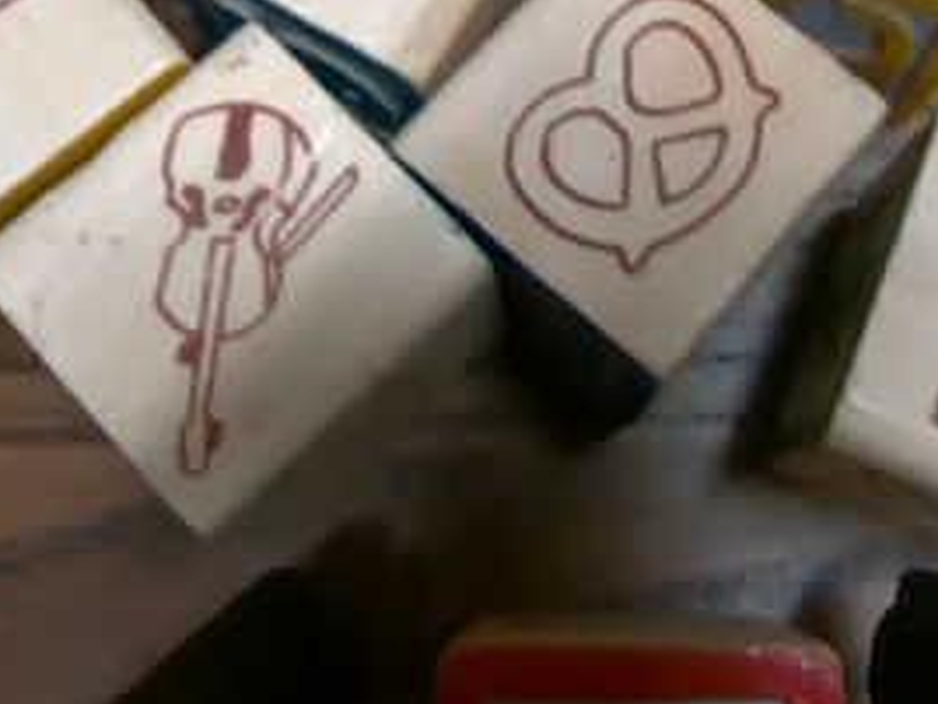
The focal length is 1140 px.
### How broad is the brown drawing at [635, 141]? Answer in mm. Just the number.
16

### longest dimension the brown drawing at [635, 141]
Answer in mm. Just the number.
22

### How far does the brown drawing at [635, 141] lie from the point of view of this shot? Answer in mm. Just the number.
92

